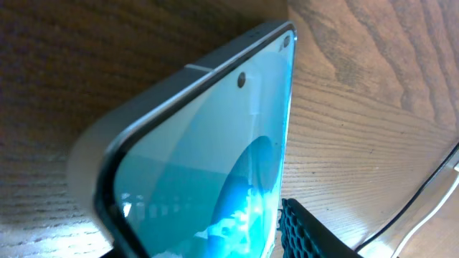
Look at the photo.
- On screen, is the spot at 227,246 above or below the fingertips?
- below
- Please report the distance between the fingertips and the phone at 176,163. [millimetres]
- 44 millimetres
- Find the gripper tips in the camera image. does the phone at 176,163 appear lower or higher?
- higher
